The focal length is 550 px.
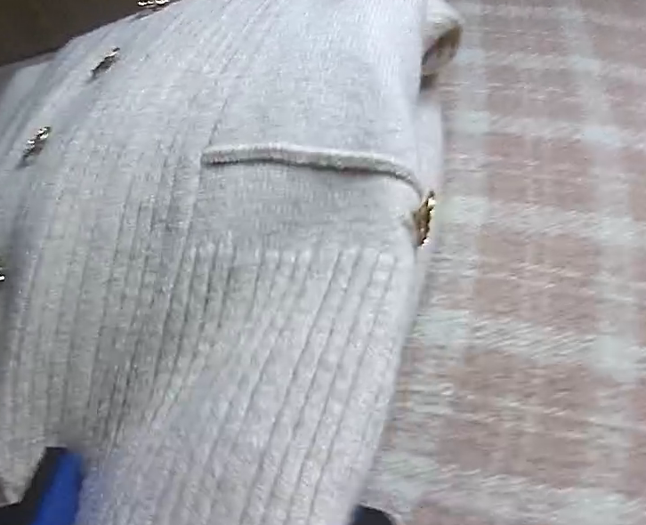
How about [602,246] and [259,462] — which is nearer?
[259,462]

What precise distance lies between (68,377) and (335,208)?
0.215ft

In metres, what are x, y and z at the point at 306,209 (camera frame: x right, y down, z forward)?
(-0.003, -0.011, 0.112)

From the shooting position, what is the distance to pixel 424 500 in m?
0.111

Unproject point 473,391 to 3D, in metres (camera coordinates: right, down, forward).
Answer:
(0.037, 0.029, 0.123)

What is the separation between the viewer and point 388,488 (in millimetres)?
115

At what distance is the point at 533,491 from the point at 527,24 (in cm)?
17.6

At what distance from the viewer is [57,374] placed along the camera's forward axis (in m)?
0.103

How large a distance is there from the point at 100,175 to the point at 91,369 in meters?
0.046

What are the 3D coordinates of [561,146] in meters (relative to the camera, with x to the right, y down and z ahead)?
(0.077, -0.037, 0.160)

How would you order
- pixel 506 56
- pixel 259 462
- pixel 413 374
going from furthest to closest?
pixel 506 56 → pixel 413 374 → pixel 259 462

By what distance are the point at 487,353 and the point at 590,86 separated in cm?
11.2

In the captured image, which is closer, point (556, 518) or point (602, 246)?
point (556, 518)

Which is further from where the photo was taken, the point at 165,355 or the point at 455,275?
the point at 455,275

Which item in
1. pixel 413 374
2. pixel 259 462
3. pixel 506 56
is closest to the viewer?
pixel 259 462

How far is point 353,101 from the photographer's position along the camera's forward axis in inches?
4.76

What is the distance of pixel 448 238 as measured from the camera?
5.89 inches

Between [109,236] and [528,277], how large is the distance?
4.10 inches

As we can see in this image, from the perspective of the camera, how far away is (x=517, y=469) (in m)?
0.111

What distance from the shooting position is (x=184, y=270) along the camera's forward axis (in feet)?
0.356

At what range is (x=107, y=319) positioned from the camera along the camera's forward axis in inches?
4.20

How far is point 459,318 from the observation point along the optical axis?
13.5 centimetres

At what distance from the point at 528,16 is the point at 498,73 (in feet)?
0.149
